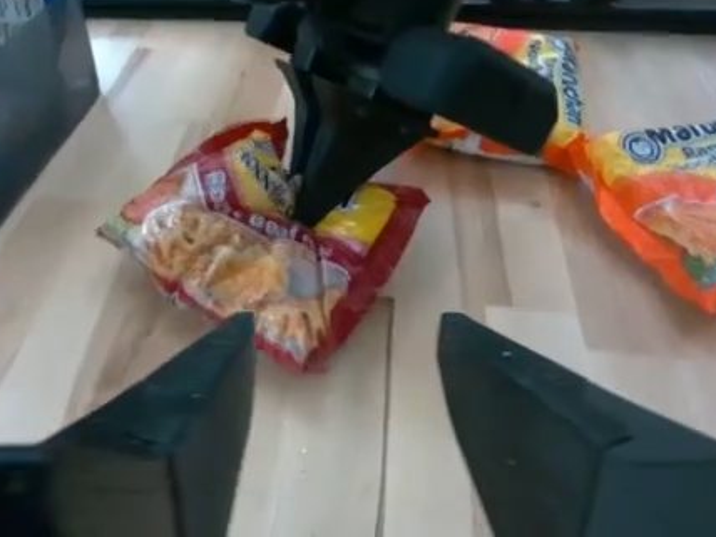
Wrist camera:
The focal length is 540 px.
If a vertical crop line were drawn between the orange noodle packet near (541, 51) and the red-and-yellow Maruchan packet near (233, 260), which side, left or right, should you keep to retain the orange noodle packet near (541, 51)?
[A] left
[B] right

[B]

Rotate the picture 90 degrees clockwise: which edge, top or bottom, is the orange noodle packet near (541, 51) now closer to?
[A] bottom
[B] top

[A]

A caption banner slides in from one edge of the photo. From which edge, bottom or top, must it come to cover the red-and-yellow Maruchan packet near (233, 260) before the orange noodle packet near (541, 51)?
[A] top
[B] bottom

[B]

